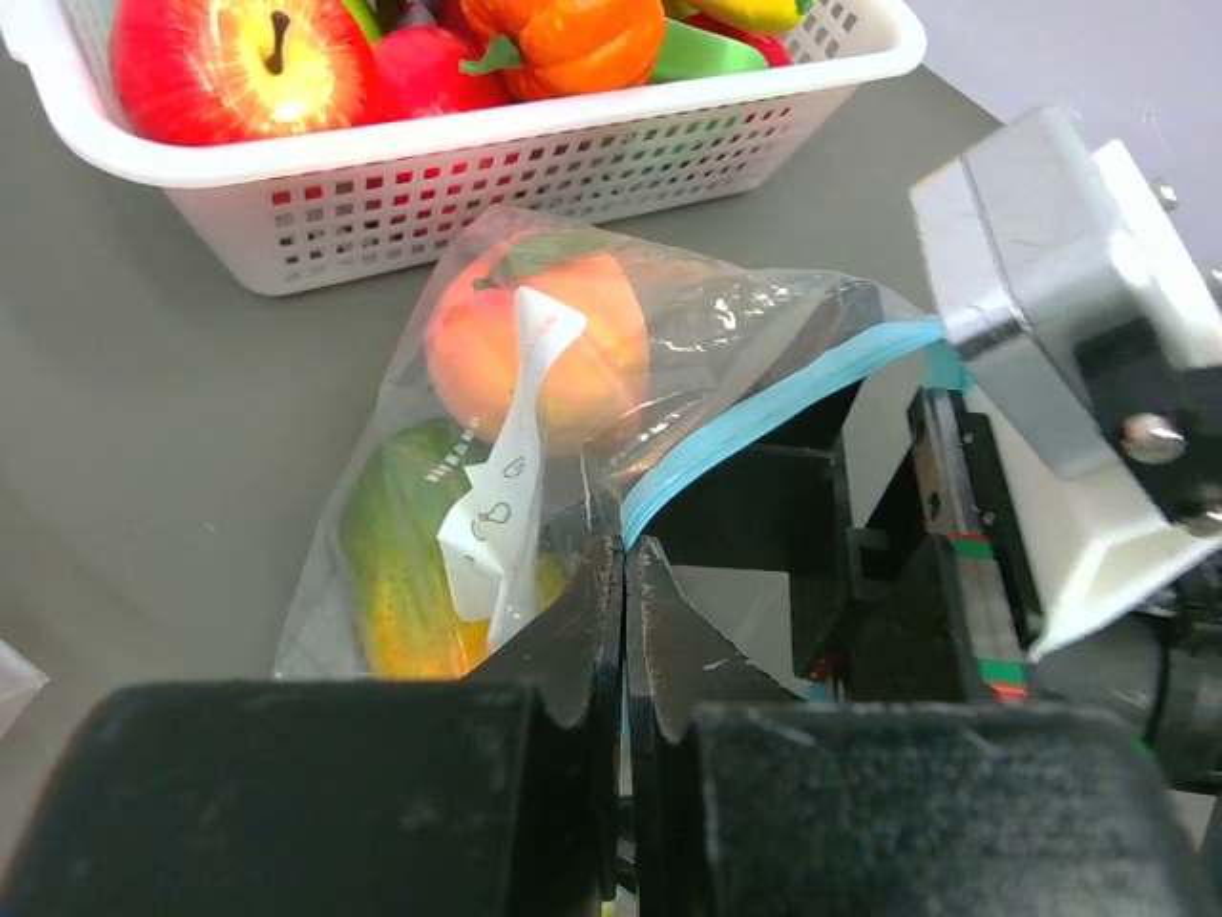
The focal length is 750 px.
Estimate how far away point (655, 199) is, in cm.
37.2
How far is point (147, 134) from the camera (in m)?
0.229
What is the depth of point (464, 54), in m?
0.289
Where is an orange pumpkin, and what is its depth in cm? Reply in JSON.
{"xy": [554, 48], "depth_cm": 25.5}
